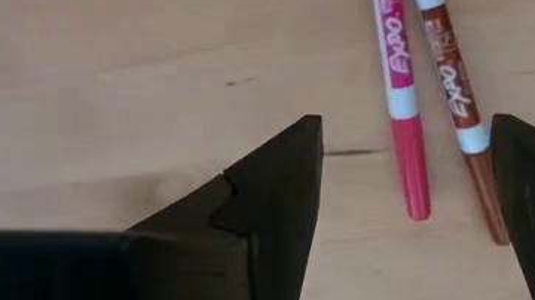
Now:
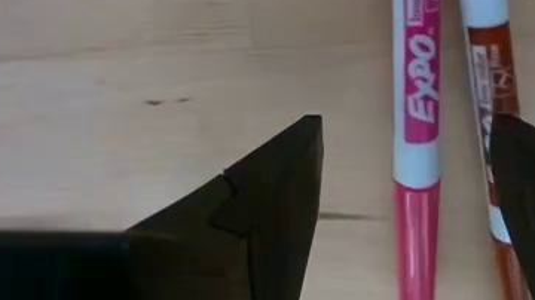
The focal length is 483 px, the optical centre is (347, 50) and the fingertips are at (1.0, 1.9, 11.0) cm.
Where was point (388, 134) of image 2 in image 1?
[382, 88]
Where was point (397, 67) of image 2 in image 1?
[380, 40]
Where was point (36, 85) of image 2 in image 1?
[156, 79]
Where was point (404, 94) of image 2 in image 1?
[387, 56]
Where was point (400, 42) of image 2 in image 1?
[380, 23]
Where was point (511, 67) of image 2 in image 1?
[451, 31]
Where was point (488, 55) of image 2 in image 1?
[434, 26]
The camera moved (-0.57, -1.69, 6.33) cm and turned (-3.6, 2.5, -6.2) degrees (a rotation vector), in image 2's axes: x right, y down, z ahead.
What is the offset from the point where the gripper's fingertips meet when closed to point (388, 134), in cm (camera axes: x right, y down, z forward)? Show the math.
Same point in image 1: (382, 88)
Lens distortion: small
Without the rotation = (382, 88) rotated by (3.6, -2.5, 6.2) degrees = (358, 60)
Parallax in y = 60 - 134 = -74 px
Pixels from centre = 60 - 50 = 10 px
Depth = (focal length · move down - pixels from centre · move ahead) / parallax = (483 · (-1.69) - 10 · 6.33) / (-74) = (-816.27 - 63.3) / (-74) = -879.57 / (-74) = 11.9 cm
Right of the camera = (x - centre x) · depth / focal length = (388 - 347) · 11.9 / 483 = 1.0 cm
Down from the camera = (y - centre y) · depth / focal length = (134 - 50) · 11.9 / 483 = 2.1 cm
From the fingertips = (right, down, depth) - fingertips = (1.0, 2.1, 11.9) - (1.0, 1.9, 11.0) = (0.0, 0.2, 0.9) cm
Would closing now pinch that exact spot? maybe
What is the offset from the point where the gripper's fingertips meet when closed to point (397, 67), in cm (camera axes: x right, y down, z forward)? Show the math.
Same point in image 1: (380, 40)
Lens distortion: small
Without the rotation = (380, 40) rotated by (3.6, -2.5, 6.2) degrees = (362, 12)
Parallax in y = 12 - 67 = -55 px
Pixels from centre = 12 - 50 = -38 px
Depth = (focal length · move down - pixels from centre · move ahead) / parallax = (483 · (-1.69) - (-38) · 6.33) / (-55) = (-816.27 - (-240.54)) / (-55) = -575.73 / (-55) = 10.5 cm
Right of the camera = (x - centre x) · depth / focal length = (397 - 347) · 10.5 / 483 = 1.1 cm
Down from the camera = (y - centre y) · depth / focal length = (67 - 50) · 10.5 / 483 = 0.4 cm
From the fingertips = (right, down, depth) - fingertips = (1.1, 0.4, 10.5) - (1.0, 1.9, 11.0) = (0.1, -1.5, -0.5) cm
Would closing now pinch that exact spot? maybe
